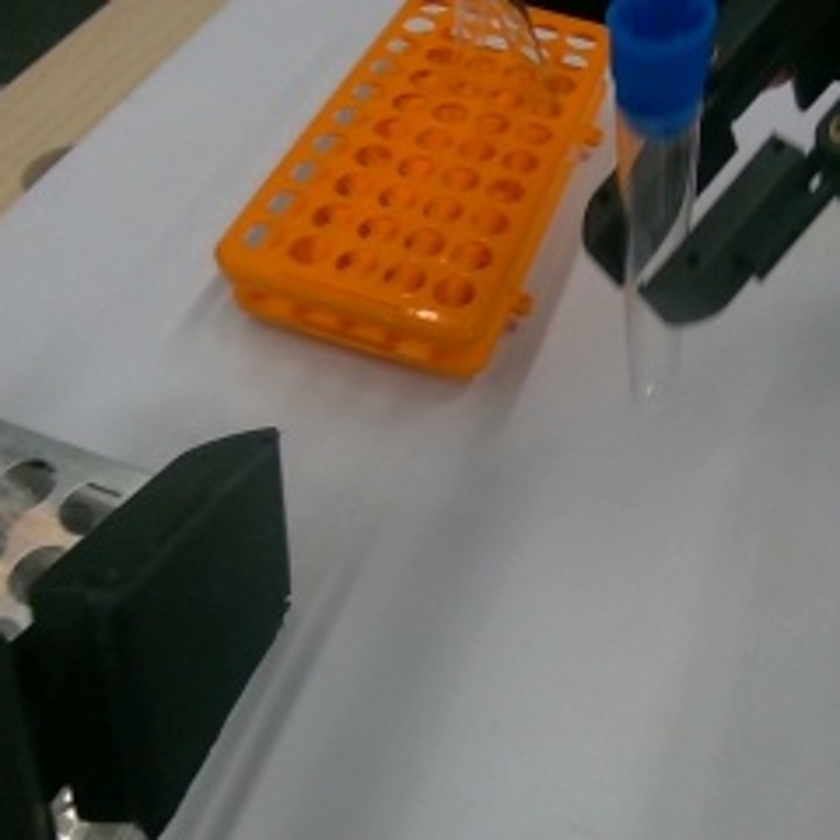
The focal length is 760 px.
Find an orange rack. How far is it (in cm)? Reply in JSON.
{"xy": [379, 243], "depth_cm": 33.3}
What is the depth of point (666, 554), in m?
0.315
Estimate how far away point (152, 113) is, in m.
0.443
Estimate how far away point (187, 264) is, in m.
0.384
